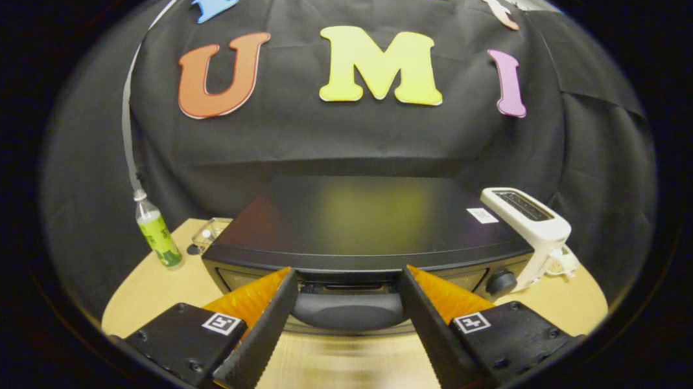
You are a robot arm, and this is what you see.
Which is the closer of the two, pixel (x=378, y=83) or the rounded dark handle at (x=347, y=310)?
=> rounded dark handle at (x=347, y=310)
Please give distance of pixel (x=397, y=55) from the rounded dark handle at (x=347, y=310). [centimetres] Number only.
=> 66.2
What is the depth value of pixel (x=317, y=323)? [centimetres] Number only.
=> 12.2
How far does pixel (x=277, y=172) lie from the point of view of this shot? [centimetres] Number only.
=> 52.5
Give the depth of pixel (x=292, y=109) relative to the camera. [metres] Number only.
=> 0.486
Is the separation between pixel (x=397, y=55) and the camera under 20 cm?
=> Nope
